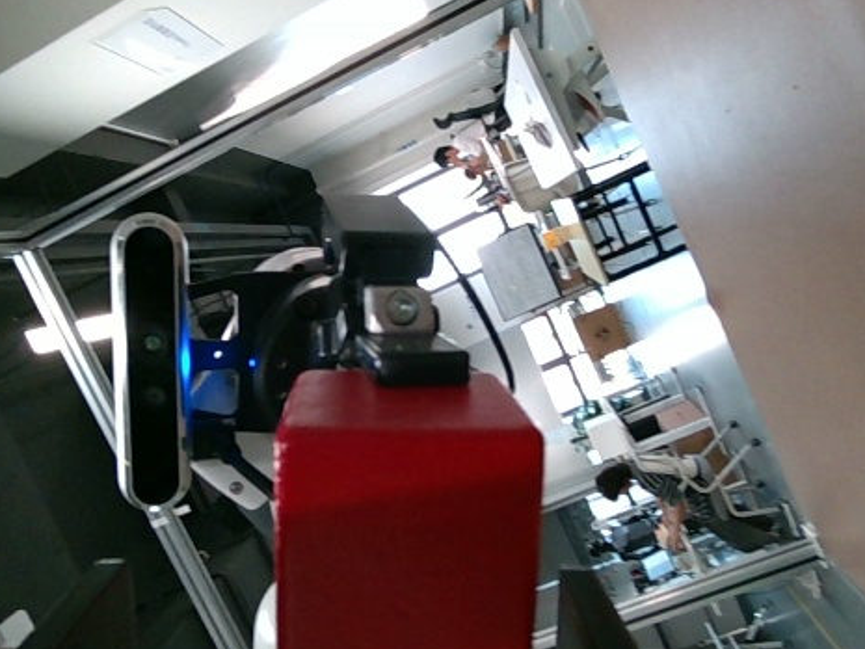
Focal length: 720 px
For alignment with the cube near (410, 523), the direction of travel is right.
